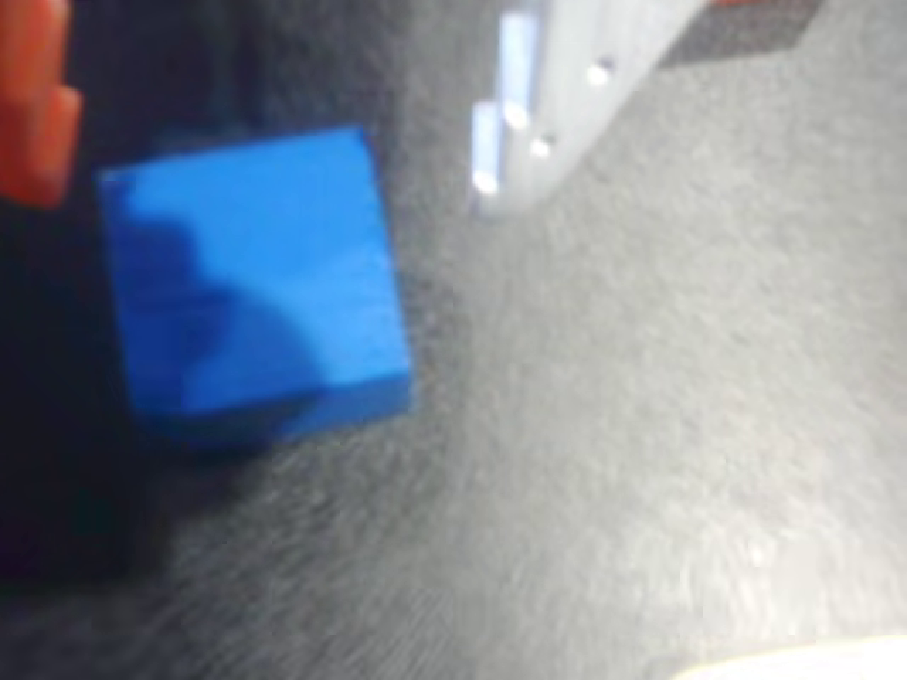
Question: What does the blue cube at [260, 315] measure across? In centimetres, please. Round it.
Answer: About 3 cm.

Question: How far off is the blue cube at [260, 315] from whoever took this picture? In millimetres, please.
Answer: About 105 mm.

